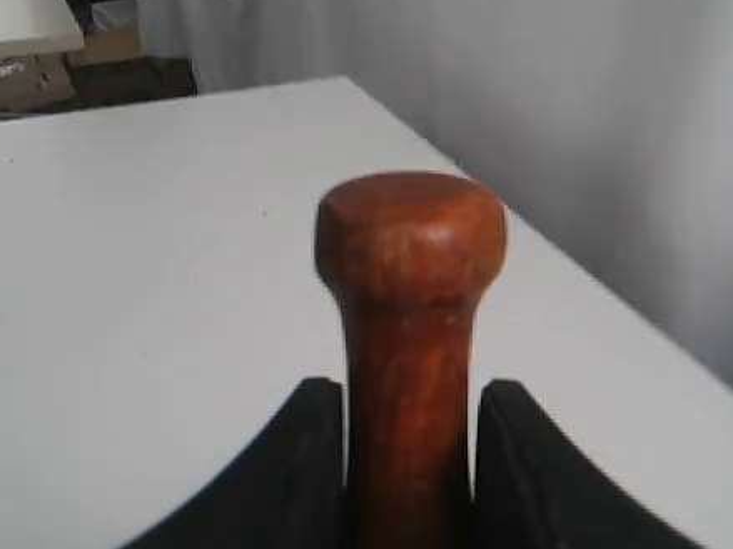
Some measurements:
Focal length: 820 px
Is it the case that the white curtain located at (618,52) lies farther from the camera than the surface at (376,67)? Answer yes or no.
no
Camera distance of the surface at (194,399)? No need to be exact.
54 centimetres
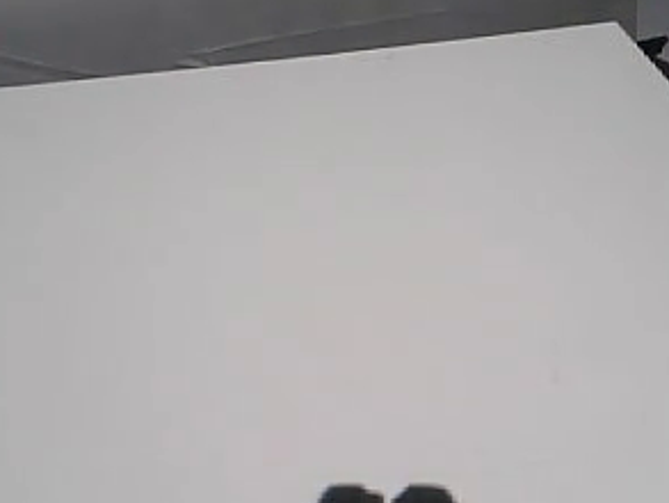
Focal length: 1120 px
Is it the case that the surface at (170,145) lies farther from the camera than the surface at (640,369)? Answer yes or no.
yes
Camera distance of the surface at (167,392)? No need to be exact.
43 centimetres
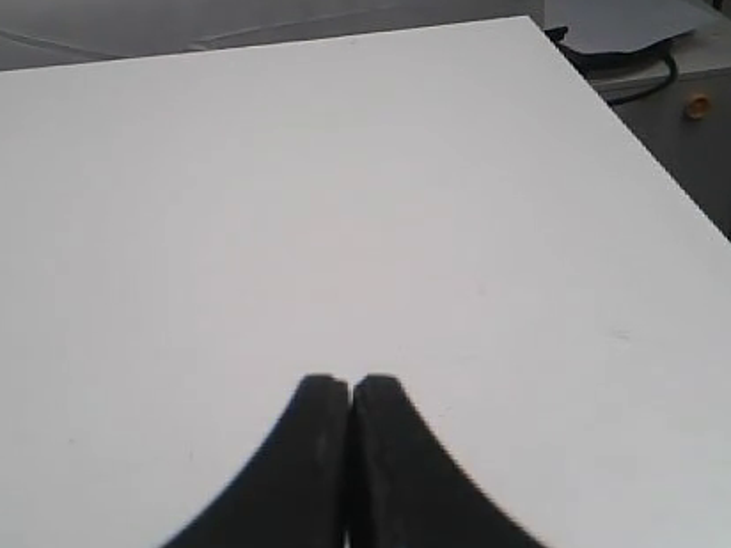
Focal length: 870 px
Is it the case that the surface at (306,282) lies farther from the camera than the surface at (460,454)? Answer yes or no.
yes
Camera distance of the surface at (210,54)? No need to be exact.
68 centimetres
